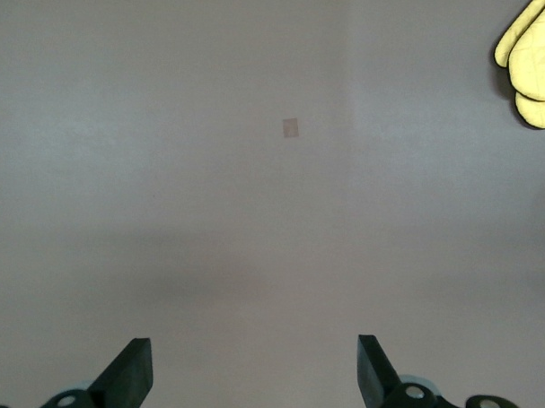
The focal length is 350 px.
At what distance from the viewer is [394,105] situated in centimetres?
54.5

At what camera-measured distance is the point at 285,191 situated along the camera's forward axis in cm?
56.5

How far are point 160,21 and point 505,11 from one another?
1.743ft

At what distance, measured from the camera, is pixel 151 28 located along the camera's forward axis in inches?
21.92

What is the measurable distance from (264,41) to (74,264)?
488 millimetres

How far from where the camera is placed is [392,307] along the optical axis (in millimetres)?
571

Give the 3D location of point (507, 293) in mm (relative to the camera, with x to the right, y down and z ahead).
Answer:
(388, 148, 558)

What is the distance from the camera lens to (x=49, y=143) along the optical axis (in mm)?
582

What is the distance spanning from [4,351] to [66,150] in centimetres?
38.0

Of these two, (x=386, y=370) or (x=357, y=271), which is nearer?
(x=386, y=370)

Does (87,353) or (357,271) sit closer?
(357,271)

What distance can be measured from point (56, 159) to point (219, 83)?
0.301 metres

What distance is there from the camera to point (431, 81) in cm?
53.8

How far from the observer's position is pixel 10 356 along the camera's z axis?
617 mm

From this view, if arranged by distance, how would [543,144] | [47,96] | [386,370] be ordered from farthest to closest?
[47,96]
[543,144]
[386,370]

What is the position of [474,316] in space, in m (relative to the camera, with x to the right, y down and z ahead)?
(0.336, 0.187, 0.564)

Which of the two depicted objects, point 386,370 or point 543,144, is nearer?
point 386,370

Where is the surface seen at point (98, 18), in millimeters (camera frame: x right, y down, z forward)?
(-277, -296, 560)

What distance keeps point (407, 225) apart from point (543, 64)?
0.299m

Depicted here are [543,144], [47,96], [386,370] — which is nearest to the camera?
[386,370]

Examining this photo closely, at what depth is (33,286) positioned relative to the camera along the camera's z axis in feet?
1.983

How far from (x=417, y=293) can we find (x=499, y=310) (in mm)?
139

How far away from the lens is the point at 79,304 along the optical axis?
1.977 ft
